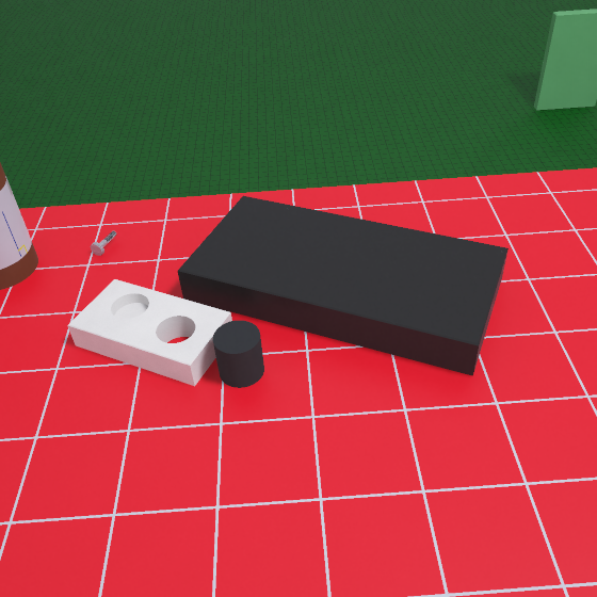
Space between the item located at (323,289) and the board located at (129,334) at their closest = 14 millimetres
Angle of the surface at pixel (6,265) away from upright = 1 deg
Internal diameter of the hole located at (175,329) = 22 millimetres
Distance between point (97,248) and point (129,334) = 103 millimetres
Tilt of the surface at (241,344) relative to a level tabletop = 0 deg
